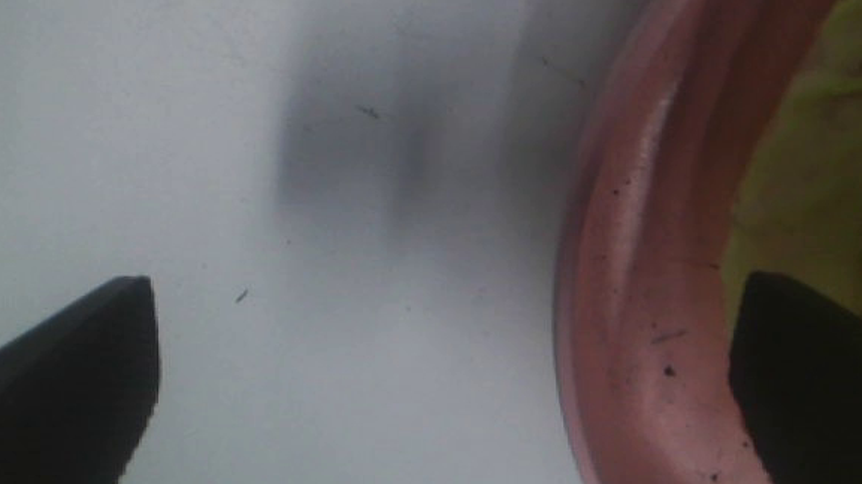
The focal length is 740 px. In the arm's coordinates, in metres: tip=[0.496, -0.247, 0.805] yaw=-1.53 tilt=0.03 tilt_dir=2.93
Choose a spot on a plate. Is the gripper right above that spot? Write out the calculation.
Plate: pixel (626, 299)
Spot straight below the gripper: (444, 189)
Gap right in the picture ≈ 0.040 m
Gap up in the picture ≈ -0.021 m
Picture right, in the arm's axes = (cos(yaw), sin(yaw)) = (cos(-1.53), sin(-1.53)) = (0.041, -0.999)
Picture up, in the arm's axes = (-sin(yaw), cos(yaw)) = (0.999, 0.041)
Move = gap right * picture right + gap up * picture up = 0.040 * (0.041, -0.999) + (-0.021) * (0.999, 0.041) = (-0.019, -0.041) m
New position = tip + move = (0.496, -0.247) + (-0.019, -0.041) = (0.477, -0.288) m
Distance to move = sqrt((-0.019)^2 + (-0.041)^2) = 0.045 m
Lined up (within 0.02 m)? 0.045 >= 0.02, so no
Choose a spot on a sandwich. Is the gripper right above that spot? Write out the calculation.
Sandwich: pixel (820, 166)
Spot straight below the gripper: (444, 189)
Gap right in the picture ≈ 0.070 m
Gap up in the picture ≈ 0.017 m
Picture right, in the arm's axes = (cos(yaw), sin(yaw)) = (cos(-1.53), sin(-1.53)) = (0.041, -0.999)
Picture up, in the arm's axes = (-sin(yaw), cos(yaw)) = (0.999, 0.041)
Move = gap right * picture right + gap up * picture up = 0.070 * (0.041, -0.999) + 0.017 * (0.999, 0.041) = (0.020, -0.069) m
New position = tip + move = (0.496, -0.247) + (0.020, -0.069) = (0.516, -0.316) m
Distance to move = sqrt(0.020^2 + (-0.069)^2) = 0.072 m
Lined up (within 0.02 m)? 0.072 >= 0.02, so no
